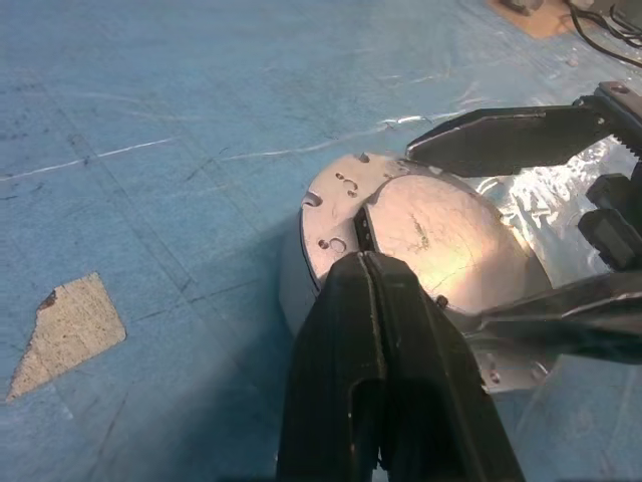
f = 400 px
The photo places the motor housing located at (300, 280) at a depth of 11.4 cm.
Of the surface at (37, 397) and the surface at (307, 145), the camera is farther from the surface at (307, 145).
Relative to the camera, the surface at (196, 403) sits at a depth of 10.9 cm.
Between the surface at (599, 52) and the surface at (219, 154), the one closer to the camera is the surface at (219, 154).
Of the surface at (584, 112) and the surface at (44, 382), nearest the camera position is the surface at (44, 382).
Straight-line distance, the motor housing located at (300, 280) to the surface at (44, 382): 7.0 cm.
